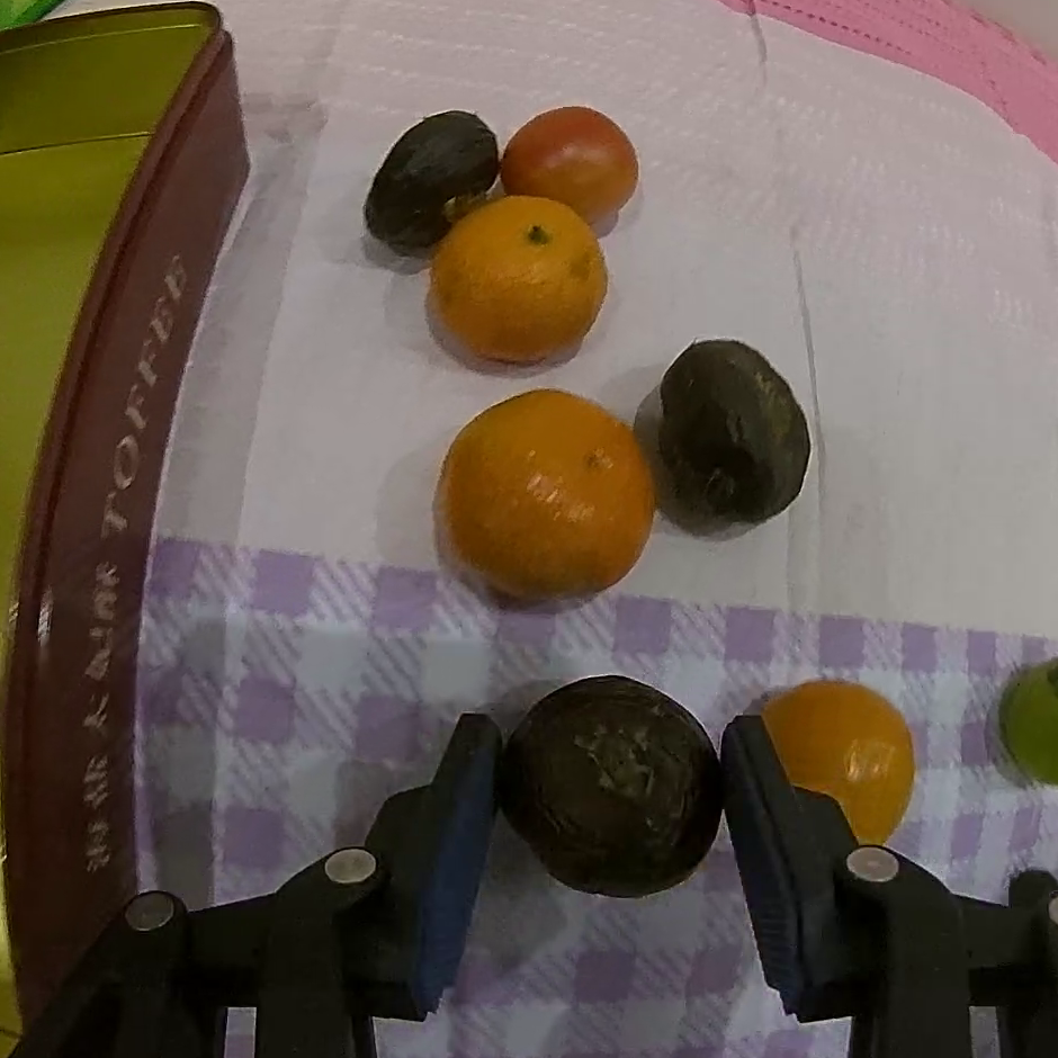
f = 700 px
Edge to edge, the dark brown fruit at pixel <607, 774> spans 36 millimeters.
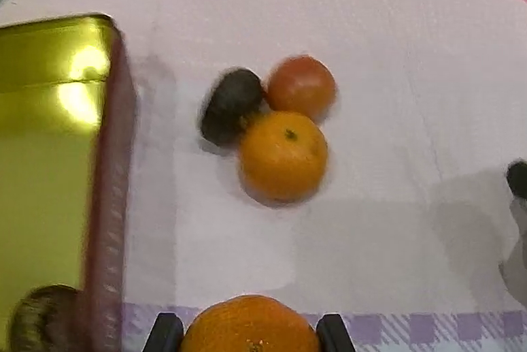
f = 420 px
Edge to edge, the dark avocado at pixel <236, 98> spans 21 millimeters.
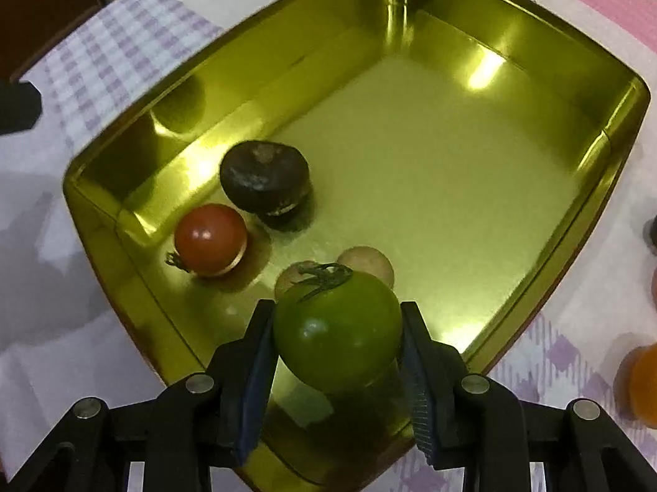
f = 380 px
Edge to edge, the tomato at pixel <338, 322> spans 34 millimeters.
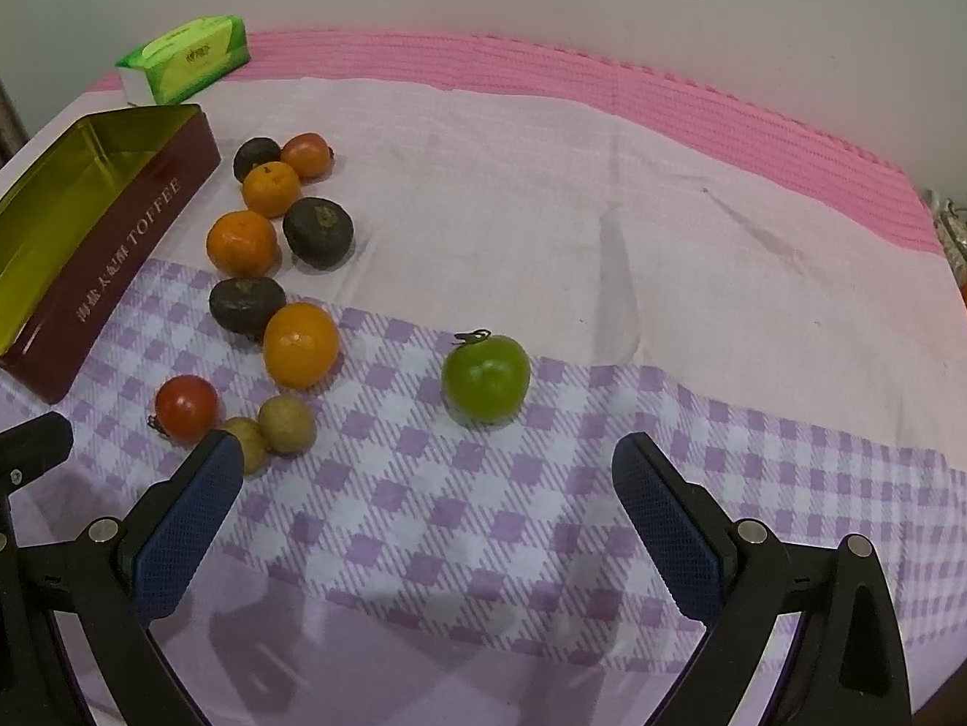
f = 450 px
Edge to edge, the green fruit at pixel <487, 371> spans 36 millimeters.
